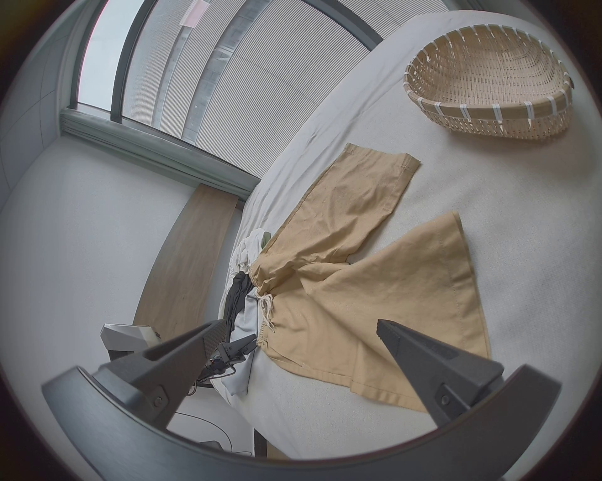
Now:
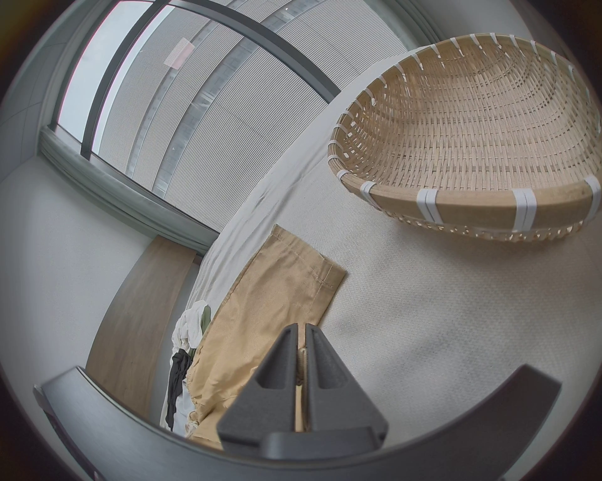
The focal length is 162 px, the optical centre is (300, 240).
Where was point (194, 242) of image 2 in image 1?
[237, 188]
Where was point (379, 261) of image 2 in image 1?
[437, 157]
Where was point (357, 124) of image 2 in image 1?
[418, 73]
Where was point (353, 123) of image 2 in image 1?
[415, 72]
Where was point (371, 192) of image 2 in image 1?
[439, 106]
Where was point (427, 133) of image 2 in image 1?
[467, 87]
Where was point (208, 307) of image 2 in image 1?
[267, 232]
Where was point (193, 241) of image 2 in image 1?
[236, 186]
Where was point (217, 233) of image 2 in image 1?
[258, 178]
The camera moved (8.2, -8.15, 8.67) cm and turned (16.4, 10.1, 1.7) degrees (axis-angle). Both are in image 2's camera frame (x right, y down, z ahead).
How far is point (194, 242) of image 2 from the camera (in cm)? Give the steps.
Same point in image 1: (237, 188)
Lens distortion: too large to triangulate
Estimated depth ~ 122.7 cm
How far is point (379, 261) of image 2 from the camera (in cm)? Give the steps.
Same point in image 1: (437, 157)
Lens distortion: too large to triangulate
Estimated depth ~ 13.3 cm
